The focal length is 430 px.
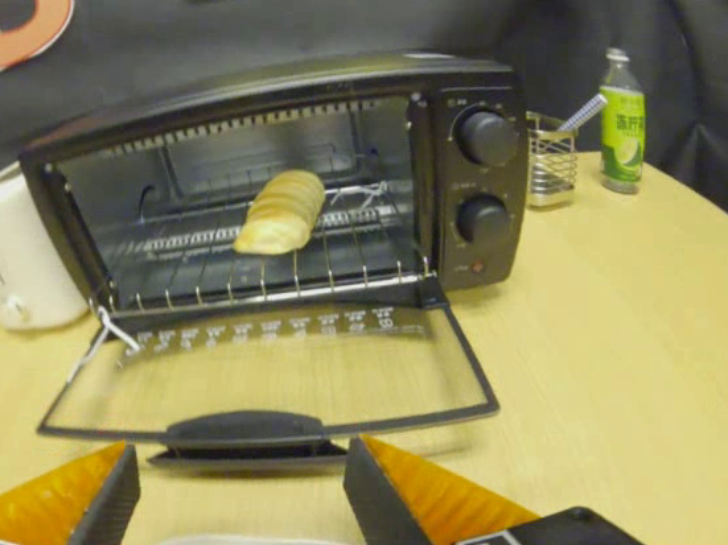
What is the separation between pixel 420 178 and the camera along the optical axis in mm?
267

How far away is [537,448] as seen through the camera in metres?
0.215

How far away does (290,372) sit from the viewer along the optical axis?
26.9 cm

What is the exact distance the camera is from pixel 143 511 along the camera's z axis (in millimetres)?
178

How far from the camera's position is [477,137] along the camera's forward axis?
9.19 inches

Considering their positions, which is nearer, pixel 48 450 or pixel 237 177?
pixel 48 450

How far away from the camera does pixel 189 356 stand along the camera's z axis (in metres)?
0.280

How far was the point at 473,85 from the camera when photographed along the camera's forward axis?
0.746 feet

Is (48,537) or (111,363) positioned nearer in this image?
(48,537)

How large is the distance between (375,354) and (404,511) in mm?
186

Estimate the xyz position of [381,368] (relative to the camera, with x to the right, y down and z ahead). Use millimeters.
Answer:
(13, 70, 271)

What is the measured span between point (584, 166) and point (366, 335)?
47.3 cm

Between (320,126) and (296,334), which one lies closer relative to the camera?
(296,334)

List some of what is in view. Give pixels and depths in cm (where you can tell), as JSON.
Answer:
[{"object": "green-labelled bottle", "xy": [621, 124]}, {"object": "dark door handle", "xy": [242, 432], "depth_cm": 17.8}, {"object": "pale golden bread roll", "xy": [280, 211]}, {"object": "small wire basket", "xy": [551, 157]}, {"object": "light wooden table", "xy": [653, 383]}, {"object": "wire rack", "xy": [258, 263]}]

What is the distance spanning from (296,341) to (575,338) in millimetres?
204

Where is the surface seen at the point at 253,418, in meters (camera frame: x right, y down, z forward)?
(-0.049, 0.079, 0.188)

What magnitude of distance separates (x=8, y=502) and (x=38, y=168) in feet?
0.755

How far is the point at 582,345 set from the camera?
28.0 centimetres
